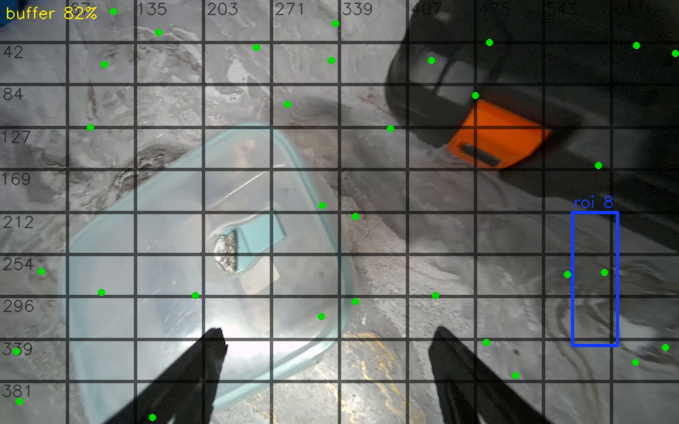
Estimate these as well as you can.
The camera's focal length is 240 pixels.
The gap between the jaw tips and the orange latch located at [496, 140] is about 12.9 centimetres.
